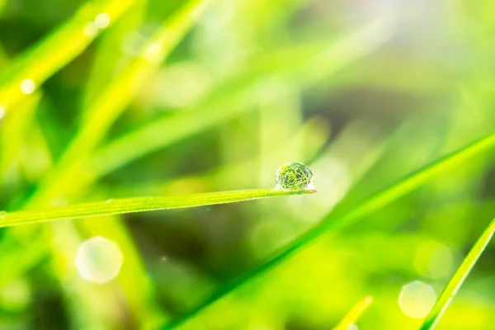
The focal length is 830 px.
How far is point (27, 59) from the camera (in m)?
0.071
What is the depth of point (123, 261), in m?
0.077
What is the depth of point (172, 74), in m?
0.094
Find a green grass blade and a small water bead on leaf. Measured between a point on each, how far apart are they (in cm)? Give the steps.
Green grass blade: at (240, 97), depth ~ 8.6 cm
Small water bead on leaf: at (294, 176), depth ~ 6.2 cm
Offset across the image ~ 0.9 cm
Depth offset = 8.6 - 6.2 = 2.4 cm
Total distance = sqrt(offset across the image**2 + depth offset**2) = sqrt(0.9**2 + 2.4**2) = 2.6 cm
